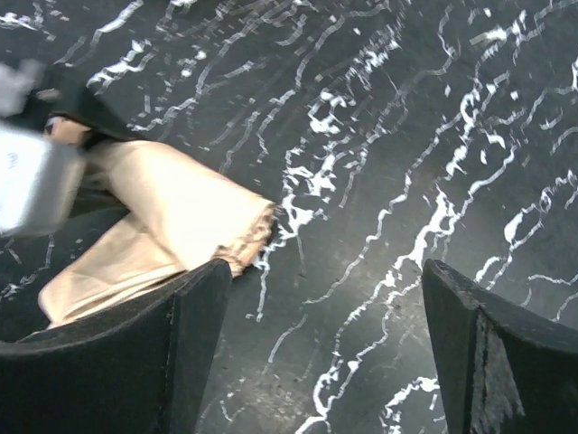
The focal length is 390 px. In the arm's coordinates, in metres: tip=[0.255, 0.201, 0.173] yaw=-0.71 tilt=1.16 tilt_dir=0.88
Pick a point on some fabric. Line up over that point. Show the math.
Fabric: at (199, 219)
Spot straight below the gripper: (342, 302)
Offset right in the image ~ -0.093 m
Offset up in the image ~ 0.052 m
Image right, in the arm's axes = (cos(yaw), sin(yaw)) = (cos(-0.71), sin(-0.71)) = (0.758, -0.652)
Image up, in the arm's axes = (-sin(yaw), cos(yaw)) = (0.652, 0.758)
Move = offset right * image right + offset up * image up = -0.093 * (0.758, -0.652) + 0.052 * (0.652, 0.758) = (-0.037, 0.100) m
Goal = tip + move = (0.255, 0.201) + (-0.037, 0.100) = (0.218, 0.301) m
Distance to move = sqrt((-0.037)**2 + 0.100**2) = 0.107 m
Lined up already (within 0.02 m)? 0.107 >= 0.02, so no
